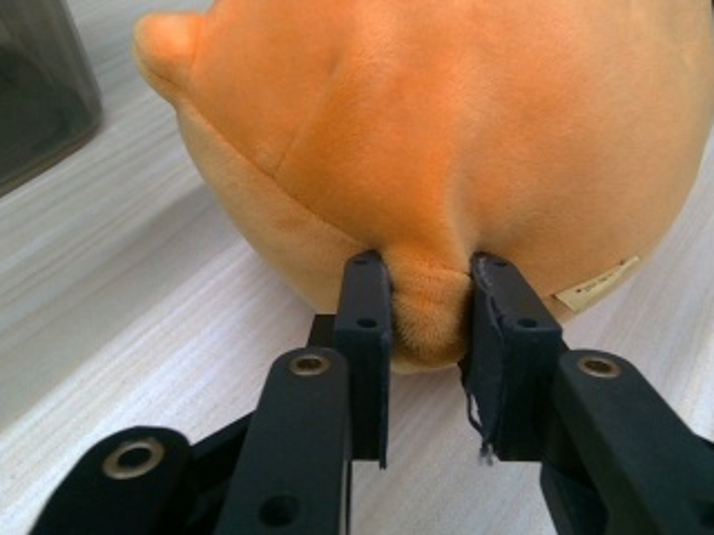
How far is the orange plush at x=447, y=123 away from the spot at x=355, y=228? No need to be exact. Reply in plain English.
Somewhere around 30 millimeters.
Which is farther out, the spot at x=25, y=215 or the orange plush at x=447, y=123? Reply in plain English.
The spot at x=25, y=215 is further.
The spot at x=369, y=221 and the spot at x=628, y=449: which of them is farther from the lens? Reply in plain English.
I'd go with the spot at x=369, y=221.
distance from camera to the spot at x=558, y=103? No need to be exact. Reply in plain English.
Roughly 103 millimeters from the viewpoint.
